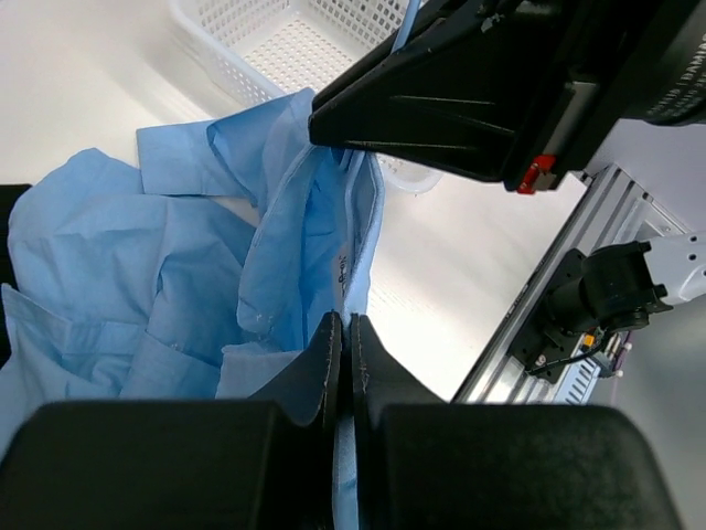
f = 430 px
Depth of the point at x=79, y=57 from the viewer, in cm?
50.4 cm
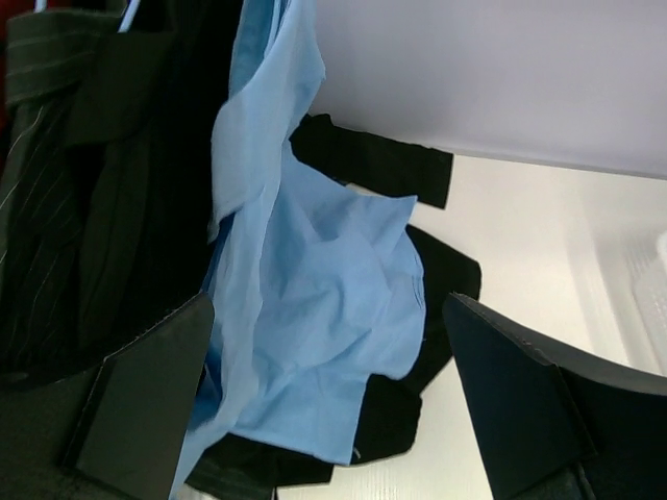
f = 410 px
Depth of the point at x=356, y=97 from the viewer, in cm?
64.3 cm
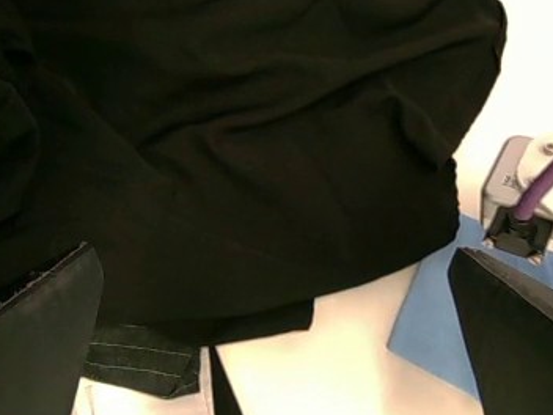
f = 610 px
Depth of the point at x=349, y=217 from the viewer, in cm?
37.5 cm
